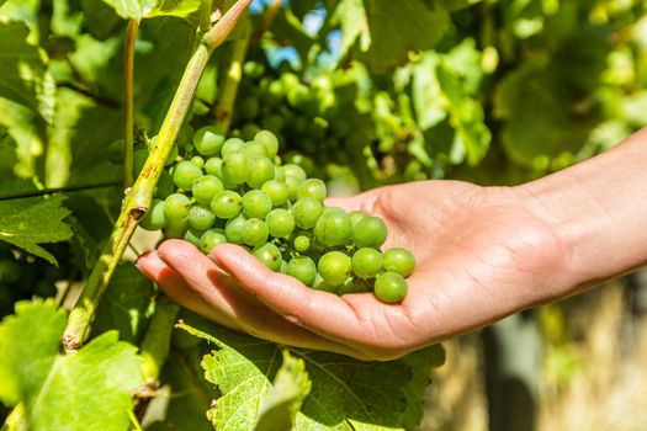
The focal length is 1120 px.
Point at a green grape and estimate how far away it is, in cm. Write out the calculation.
Location: (333, 228)
Endpoints: (324, 245), (341, 209)
Size in pixels = √((341 − 324)² + (245 − 209)²) = 40 px
Actual size ≈ 1.4 cm
Distance = focal length × actual size ÷ size in pixels = 1120 × 1.4 ÷ 40 = 39.2 cm
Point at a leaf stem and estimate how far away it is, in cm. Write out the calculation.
Location: (128, 101)
Endpoints: (127, 187), (131, 19)
Size in pixels = √((131 − 127)² + (187 − 19)²) = 168 px
Actual size ≈ 6.1 cm
Distance = focal length × actual size ÷ size in pixels = 1120 × 6.1 ÷ 168 = 40.7 cm
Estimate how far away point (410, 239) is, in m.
0.462
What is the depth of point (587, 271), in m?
0.413
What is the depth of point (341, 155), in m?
0.559
